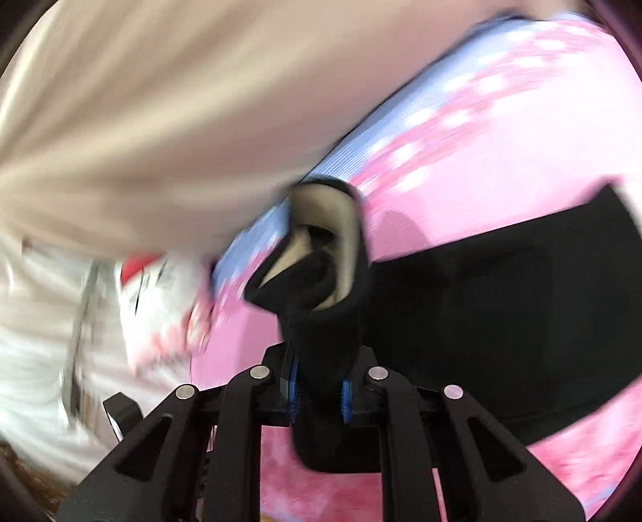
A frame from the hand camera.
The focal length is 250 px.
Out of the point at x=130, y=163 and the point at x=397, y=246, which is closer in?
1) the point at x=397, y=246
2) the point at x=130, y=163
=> 1
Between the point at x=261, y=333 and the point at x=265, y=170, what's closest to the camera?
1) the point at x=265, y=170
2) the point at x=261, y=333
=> 2
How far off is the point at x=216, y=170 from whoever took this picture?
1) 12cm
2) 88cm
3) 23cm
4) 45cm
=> 4
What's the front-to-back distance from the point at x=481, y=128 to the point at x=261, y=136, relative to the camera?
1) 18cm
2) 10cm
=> 1
